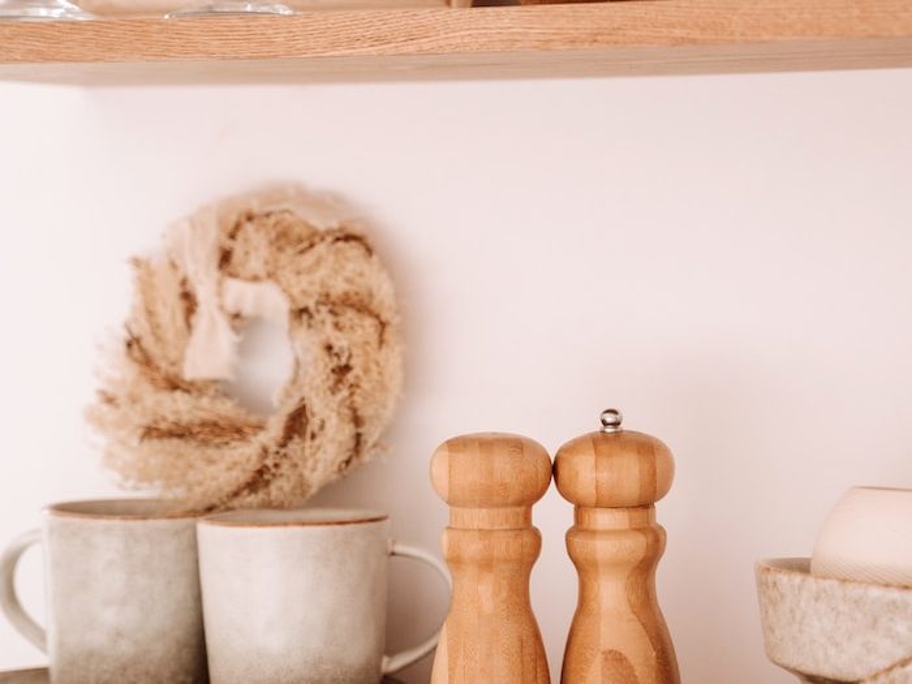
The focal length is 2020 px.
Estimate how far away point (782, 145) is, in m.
1.024
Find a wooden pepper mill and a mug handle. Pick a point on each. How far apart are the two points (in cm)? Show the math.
Wooden pepper mill: at (616, 555), depth ≈ 88.4 cm
Mug handle: at (430, 640), depth ≈ 99.1 cm
Gap across the image ≈ 10.1 cm
Depth gap = 99.1 - 88.4 = 10.7 cm
Straight-line distance = √(gap across the image² + depth gap²) = √(10.1² + 10.7²) = 14.7 cm
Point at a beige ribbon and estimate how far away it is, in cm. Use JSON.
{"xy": [218, 299], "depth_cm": 103.9}
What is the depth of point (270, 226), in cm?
103.9
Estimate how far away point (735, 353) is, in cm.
102.8
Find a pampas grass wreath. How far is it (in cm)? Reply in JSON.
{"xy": [199, 352], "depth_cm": 104.3}
